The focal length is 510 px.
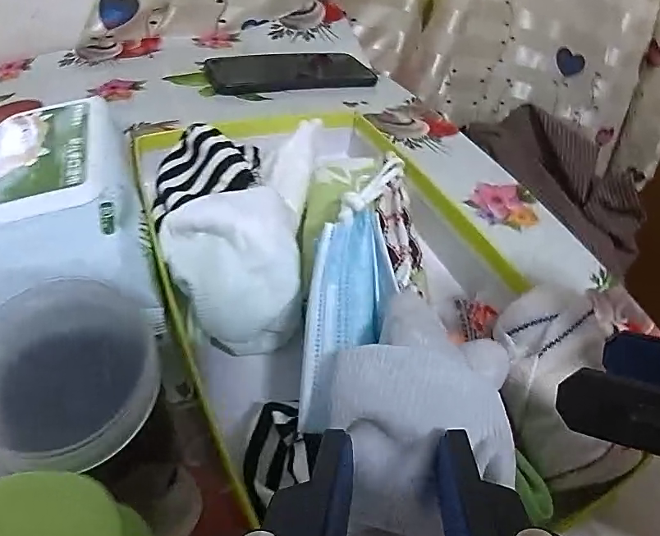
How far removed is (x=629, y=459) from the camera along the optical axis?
0.484ft

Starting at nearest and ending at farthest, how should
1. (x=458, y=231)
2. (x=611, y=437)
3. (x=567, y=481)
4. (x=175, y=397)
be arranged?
(x=611, y=437), (x=567, y=481), (x=175, y=397), (x=458, y=231)

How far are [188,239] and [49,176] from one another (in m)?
0.07

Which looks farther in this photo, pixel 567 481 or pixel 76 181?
pixel 76 181

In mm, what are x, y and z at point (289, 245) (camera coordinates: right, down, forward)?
(-17, -9, 205)

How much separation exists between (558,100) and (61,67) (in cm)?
71.3

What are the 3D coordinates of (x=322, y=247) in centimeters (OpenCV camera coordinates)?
(-0.3, -0.8, 18.7)

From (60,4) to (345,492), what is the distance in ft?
1.92

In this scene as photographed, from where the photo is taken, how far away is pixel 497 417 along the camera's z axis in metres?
0.13

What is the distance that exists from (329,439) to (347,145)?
270mm

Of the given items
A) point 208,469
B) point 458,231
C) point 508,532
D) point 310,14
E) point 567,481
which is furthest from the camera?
point 310,14

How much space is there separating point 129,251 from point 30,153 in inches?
3.17

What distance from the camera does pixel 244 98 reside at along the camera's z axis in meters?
0.42

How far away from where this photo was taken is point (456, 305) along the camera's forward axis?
25.6 cm

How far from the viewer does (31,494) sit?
103 millimetres

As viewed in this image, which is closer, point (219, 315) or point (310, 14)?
point (219, 315)

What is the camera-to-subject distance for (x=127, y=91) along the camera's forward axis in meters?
0.42

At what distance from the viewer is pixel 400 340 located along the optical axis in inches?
6.01

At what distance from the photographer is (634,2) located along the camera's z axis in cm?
57.2

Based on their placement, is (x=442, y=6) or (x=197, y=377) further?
(x=442, y=6)

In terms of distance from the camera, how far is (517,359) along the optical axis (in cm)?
17.2

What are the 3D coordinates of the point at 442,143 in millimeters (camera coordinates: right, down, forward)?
(90, -105, 403)

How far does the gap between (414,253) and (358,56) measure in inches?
14.84
